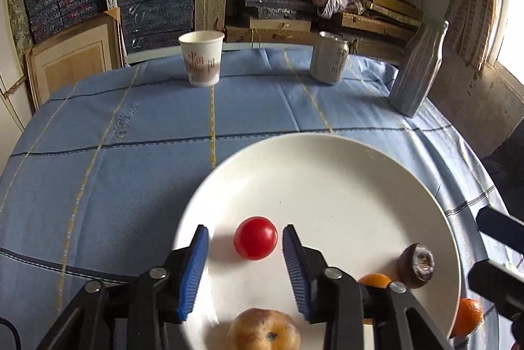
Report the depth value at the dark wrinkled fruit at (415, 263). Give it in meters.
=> 0.135 m
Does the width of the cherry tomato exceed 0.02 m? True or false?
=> true
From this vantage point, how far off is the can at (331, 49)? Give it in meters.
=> 0.317 m
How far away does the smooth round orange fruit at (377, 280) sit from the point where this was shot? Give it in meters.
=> 0.126 m
